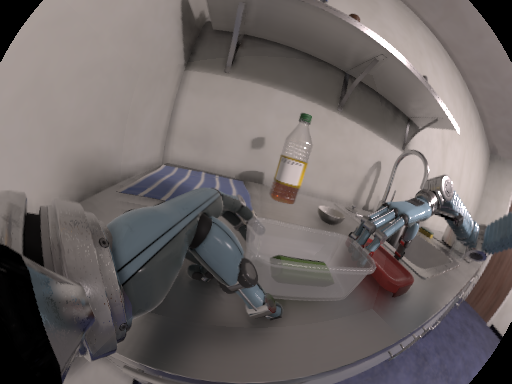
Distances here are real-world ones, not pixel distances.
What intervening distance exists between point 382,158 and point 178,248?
937 millimetres

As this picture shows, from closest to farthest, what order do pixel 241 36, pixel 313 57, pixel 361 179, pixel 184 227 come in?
pixel 184 227
pixel 241 36
pixel 313 57
pixel 361 179

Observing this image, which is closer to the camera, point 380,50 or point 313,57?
point 380,50

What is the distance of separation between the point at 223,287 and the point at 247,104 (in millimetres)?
615

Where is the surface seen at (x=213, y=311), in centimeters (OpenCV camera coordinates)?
(-3.9, 11.0, 12.9)

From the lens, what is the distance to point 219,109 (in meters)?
0.58

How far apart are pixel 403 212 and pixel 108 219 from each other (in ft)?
1.56

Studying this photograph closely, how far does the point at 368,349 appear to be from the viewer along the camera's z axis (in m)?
0.10

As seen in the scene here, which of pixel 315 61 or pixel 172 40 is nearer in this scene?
pixel 172 40

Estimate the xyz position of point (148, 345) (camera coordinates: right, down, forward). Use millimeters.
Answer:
(-80, 115, 74)

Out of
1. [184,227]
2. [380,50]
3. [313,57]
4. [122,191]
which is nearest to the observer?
[184,227]

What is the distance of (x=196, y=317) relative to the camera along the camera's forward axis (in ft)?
0.39

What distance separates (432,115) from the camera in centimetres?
45.6

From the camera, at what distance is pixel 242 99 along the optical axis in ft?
1.89

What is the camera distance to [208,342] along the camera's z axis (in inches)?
3.82

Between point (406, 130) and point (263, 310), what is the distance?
1.08m

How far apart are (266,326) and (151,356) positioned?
4.09 inches

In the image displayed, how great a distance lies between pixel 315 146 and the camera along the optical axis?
2.142 feet

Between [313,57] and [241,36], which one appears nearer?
[241,36]

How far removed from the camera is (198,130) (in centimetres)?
59.5

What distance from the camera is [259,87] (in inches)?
22.28

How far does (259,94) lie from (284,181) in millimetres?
352

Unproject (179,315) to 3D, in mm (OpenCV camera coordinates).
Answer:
(-66, 107, 113)
